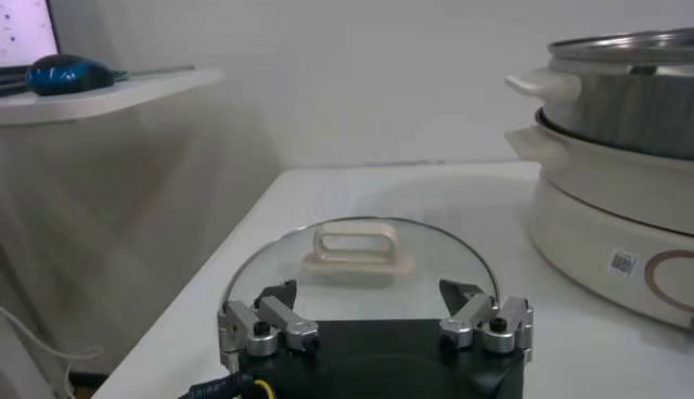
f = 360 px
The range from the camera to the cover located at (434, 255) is 16.5 inches.
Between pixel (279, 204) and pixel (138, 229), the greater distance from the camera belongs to pixel (138, 229).
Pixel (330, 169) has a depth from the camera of 28.2 inches.
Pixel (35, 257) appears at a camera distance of 36.6 inches.
